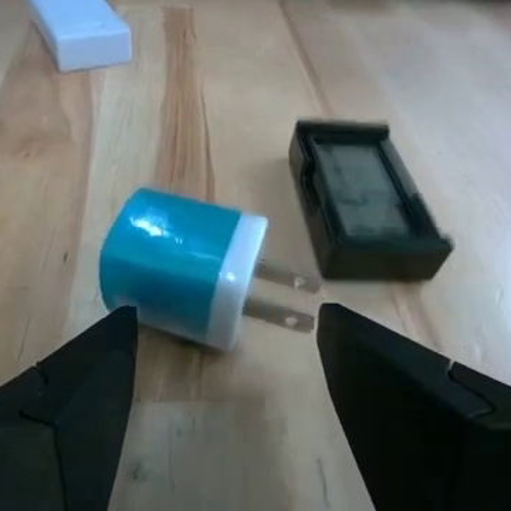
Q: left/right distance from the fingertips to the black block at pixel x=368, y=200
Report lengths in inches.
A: 1.7 right
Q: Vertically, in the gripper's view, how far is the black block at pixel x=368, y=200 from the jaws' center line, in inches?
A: 0.8 up
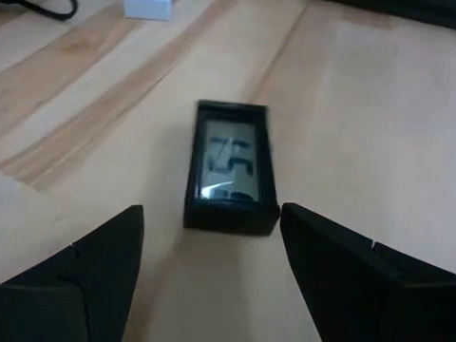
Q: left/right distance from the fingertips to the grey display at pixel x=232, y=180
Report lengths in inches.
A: 0.2 right
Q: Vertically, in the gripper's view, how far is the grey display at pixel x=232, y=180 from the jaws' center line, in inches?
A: 0.4 up
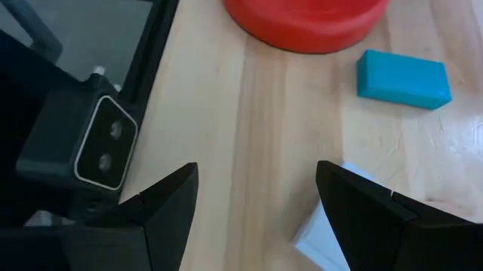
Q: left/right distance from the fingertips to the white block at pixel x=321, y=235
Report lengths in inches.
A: 1.3 right
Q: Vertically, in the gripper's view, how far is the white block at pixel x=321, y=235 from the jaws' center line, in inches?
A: 1.8 down
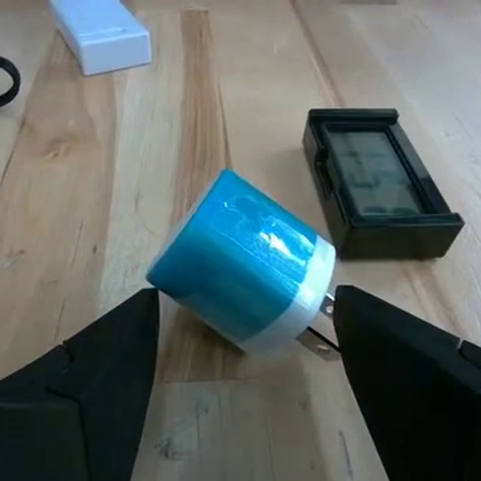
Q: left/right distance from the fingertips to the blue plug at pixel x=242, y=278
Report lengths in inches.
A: 0.2 left
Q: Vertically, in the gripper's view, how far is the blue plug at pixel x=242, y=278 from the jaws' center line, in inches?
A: 0.6 up
